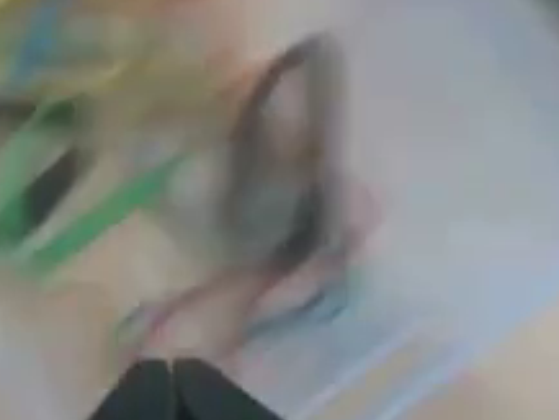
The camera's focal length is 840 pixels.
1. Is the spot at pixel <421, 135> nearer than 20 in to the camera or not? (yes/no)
yes
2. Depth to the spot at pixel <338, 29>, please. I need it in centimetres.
About 27.2 cm from the camera.
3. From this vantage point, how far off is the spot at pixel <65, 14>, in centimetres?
About 24.9 cm from the camera.
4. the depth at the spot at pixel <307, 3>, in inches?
Depth: 10.6 in.
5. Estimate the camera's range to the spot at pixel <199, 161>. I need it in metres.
0.253 m, roughly.
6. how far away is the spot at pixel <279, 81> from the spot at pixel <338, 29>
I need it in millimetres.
Roughly 25 mm.
